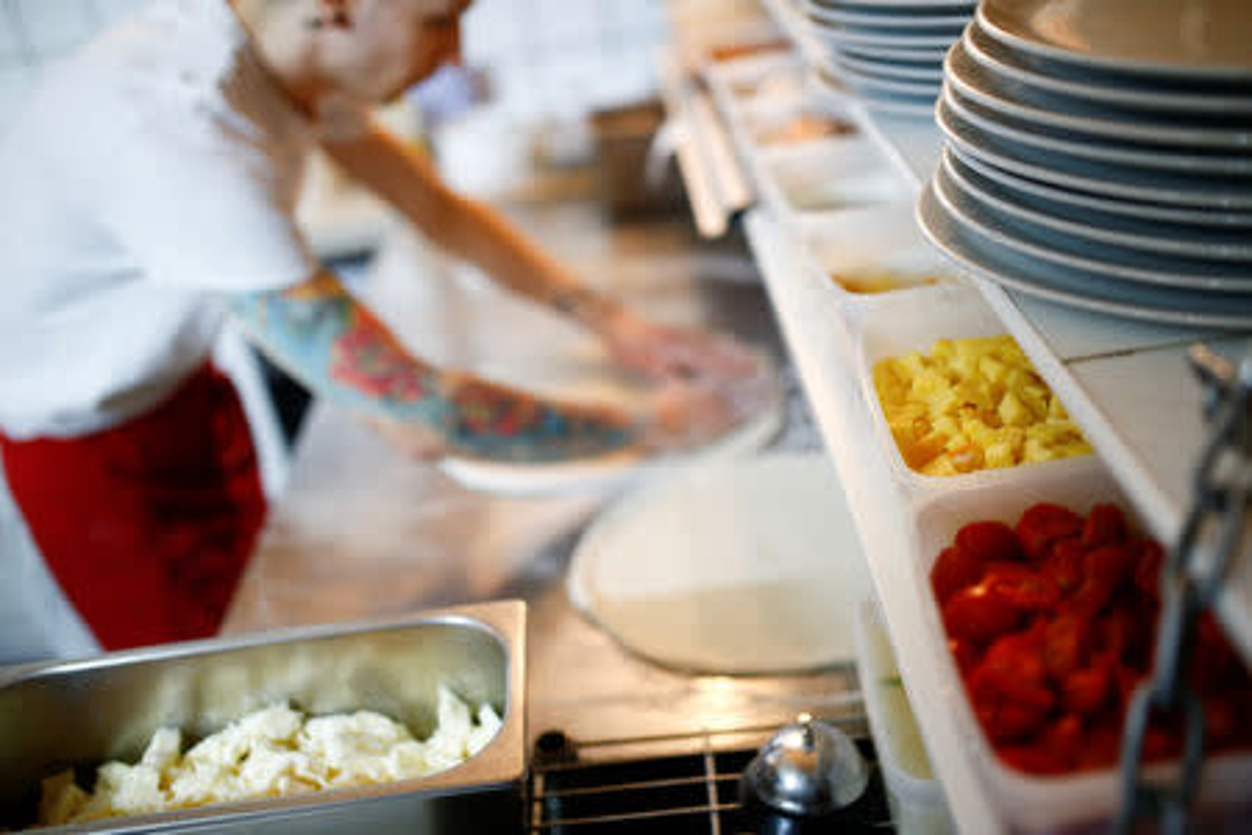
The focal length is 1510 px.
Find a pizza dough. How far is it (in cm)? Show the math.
Pixel: (621, 460)
Opposite edges: (463, 485), (783, 418)
Apparent size = √((783 − 463)² + (485 − 418)²) = 327 px
True size ≈ 32.0 cm
Depth = focal length × true size ÷ apparent size = 1510 × 32.0 ÷ 327 = 147.8 cm
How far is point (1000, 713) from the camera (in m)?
0.766
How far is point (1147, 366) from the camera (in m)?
0.787
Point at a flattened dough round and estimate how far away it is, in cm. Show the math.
Pixel: (727, 569)
Opposite edges: (568, 577), (863, 560)
Apparent size = √((863 − 568)² + (577 − 560)²) = 295 px
True size ≈ 25.6 cm
Depth = focal length × true size ÷ apparent size = 1510 × 25.6 ÷ 295 = 131.0 cm
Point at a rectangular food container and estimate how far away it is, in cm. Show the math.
Pixel: (919, 335)
Opposite edges: (900, 293), (969, 485)
Apparent size = √((969 − 900)² + (485 − 293)²) = 204 px
True size ≈ 13.8 cm
Depth = focal length × true size ÷ apparent size = 1510 × 13.8 ÷ 204 = 102.1 cm
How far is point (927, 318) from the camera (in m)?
1.018
